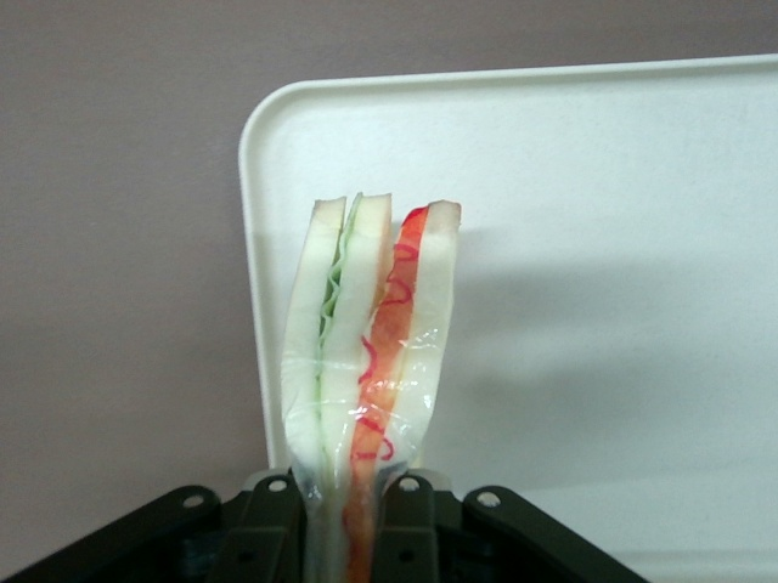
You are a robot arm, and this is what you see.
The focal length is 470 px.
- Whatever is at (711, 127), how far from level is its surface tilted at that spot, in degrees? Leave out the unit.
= 0
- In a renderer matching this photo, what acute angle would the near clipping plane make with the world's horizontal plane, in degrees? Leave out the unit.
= 10
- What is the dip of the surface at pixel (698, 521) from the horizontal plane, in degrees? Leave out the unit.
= 2
